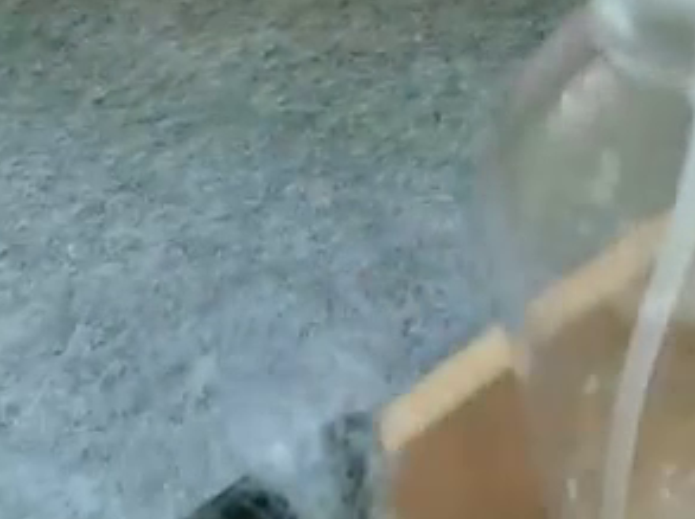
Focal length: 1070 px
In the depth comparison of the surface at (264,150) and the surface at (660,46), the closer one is the surface at (660,46).
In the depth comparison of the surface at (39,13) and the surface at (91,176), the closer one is the surface at (91,176).
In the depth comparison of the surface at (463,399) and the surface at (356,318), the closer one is the surface at (463,399).
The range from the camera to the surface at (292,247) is 8.6 inches.
